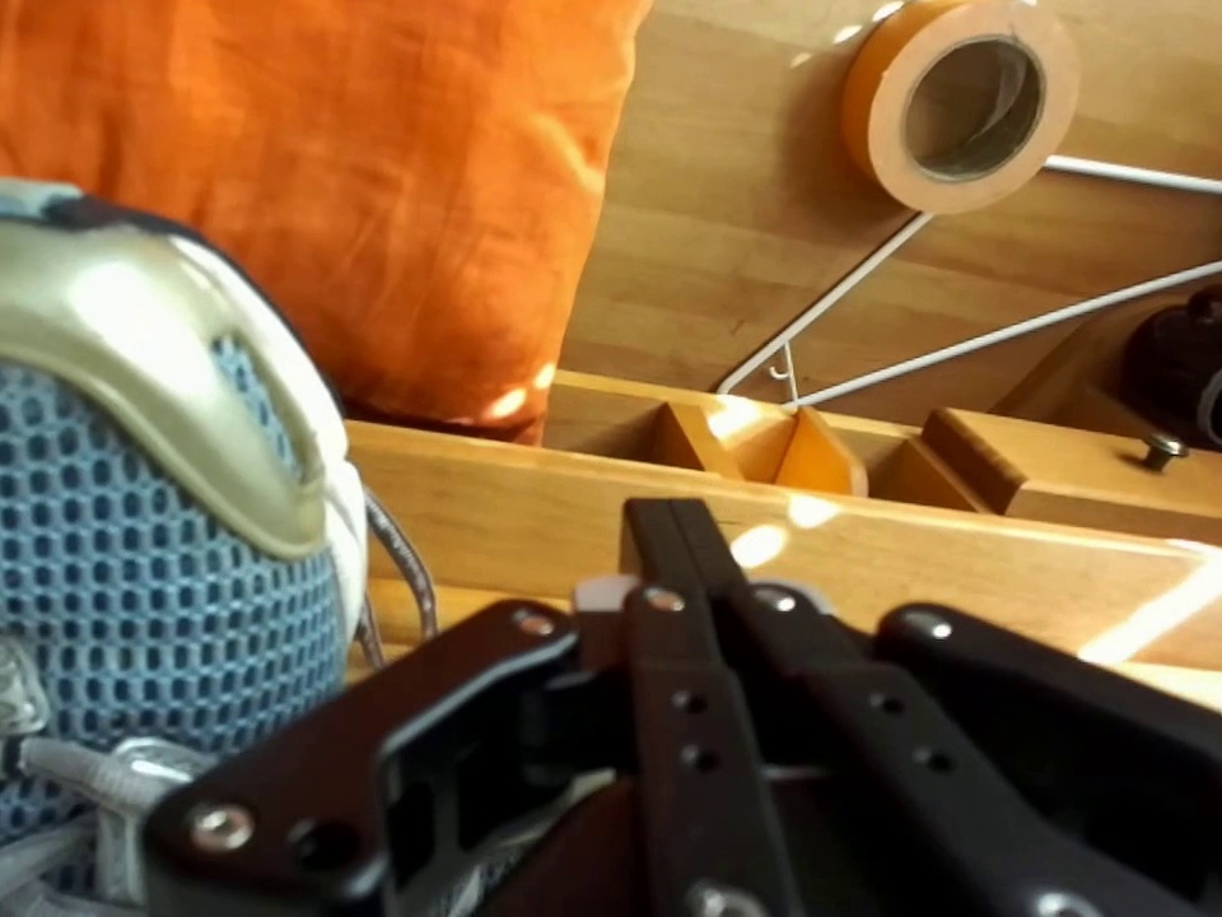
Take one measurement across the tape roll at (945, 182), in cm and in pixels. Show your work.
Real size ≈ 12.8 cm
Edge pixels: (843, 106), (1074, 106)
Apparent size = 1074 - 843 = 231 px
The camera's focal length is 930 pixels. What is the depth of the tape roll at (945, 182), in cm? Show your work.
Depth = focal length × real size / apparent size = 930 × 12.8 / 231 = 51.5 cm
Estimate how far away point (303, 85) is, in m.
0.323
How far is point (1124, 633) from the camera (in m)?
0.294
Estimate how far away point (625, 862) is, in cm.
8.2
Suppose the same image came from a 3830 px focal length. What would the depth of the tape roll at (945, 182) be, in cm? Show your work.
Depth = focal length × real size / apparent size = 3830 × 12.8 / 231 = 212.2 cm
